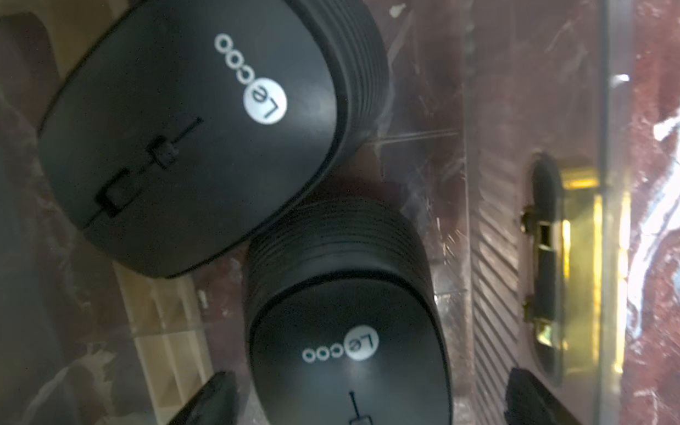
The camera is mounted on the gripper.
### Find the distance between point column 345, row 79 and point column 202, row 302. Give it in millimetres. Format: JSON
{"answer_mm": 110}

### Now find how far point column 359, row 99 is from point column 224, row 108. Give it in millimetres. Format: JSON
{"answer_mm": 31}

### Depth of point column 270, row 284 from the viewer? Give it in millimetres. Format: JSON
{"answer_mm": 105}

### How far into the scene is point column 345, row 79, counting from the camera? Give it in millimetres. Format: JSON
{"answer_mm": 83}

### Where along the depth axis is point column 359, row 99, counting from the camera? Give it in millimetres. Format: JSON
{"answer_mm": 89}

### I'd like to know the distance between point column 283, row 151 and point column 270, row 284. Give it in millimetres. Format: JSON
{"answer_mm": 37}

